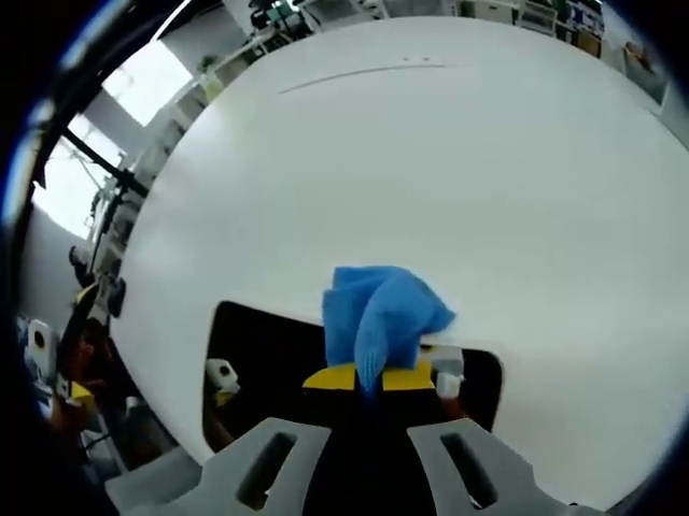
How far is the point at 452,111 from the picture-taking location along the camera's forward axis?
18.5 centimetres

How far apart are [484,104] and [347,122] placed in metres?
0.160

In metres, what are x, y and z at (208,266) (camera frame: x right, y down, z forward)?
(-0.160, 0.004, 0.207)

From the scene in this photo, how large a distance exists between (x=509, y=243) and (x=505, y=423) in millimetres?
120

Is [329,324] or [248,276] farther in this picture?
[248,276]

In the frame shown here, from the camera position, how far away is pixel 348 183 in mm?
185

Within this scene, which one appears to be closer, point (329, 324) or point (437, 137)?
point (329, 324)

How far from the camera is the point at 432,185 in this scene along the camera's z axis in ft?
0.529

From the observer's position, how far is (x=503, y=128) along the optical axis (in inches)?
6.33

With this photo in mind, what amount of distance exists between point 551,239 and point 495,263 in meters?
0.055

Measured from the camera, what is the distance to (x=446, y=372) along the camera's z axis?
110 millimetres

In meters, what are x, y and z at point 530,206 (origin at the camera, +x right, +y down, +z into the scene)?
(0.131, -0.042, 0.132)

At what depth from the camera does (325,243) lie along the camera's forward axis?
171 millimetres

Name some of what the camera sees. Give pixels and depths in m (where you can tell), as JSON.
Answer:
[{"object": "mirror", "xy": [264, 349]}, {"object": "bunched cleaning cloth", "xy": [377, 314], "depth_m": 0.102}]

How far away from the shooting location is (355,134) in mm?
206

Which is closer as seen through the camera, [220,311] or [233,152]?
[220,311]

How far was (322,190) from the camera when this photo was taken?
190mm

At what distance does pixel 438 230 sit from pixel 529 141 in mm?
145
